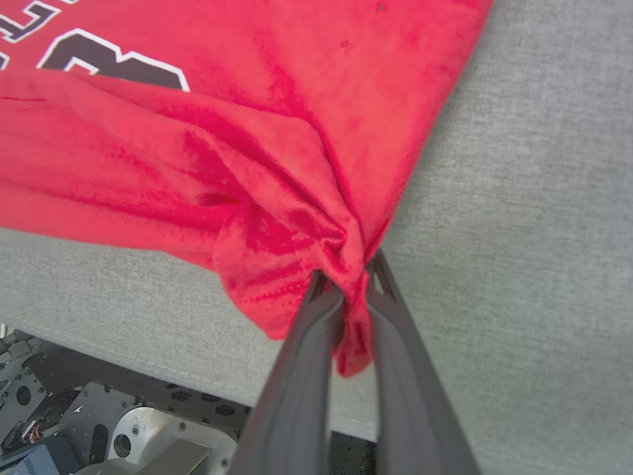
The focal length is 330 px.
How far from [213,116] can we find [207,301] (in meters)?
0.084

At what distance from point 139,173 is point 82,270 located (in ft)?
0.225

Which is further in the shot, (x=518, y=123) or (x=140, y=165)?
(x=140, y=165)

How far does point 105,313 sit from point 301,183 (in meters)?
0.132

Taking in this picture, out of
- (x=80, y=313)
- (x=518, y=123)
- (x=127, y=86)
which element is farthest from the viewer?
(x=80, y=313)

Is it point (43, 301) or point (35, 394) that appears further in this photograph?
point (35, 394)

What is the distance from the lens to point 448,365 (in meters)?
0.132

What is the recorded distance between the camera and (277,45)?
13.6cm

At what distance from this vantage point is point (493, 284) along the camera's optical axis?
0.124 m

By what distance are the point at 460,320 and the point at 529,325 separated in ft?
0.089

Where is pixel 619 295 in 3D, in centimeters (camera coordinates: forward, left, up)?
(11.3, -11.8, -2.3)

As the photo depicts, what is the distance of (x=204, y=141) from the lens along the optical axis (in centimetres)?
13.2

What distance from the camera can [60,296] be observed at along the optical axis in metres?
0.186

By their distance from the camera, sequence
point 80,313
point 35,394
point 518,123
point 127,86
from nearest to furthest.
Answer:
point 518,123, point 127,86, point 80,313, point 35,394

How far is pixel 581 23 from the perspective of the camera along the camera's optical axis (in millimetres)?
112

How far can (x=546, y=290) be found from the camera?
0.119 meters

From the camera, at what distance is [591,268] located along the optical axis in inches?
4.51

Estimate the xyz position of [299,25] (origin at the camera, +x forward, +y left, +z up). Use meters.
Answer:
(0.134, 0.007, 0.088)

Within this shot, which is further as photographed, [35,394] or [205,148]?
[35,394]

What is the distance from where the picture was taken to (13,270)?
0.192 meters

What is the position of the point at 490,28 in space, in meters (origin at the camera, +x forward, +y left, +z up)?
(0.120, -0.069, 0.083)

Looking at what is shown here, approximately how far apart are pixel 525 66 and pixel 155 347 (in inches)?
8.37

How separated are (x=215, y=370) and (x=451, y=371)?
0.112 metres
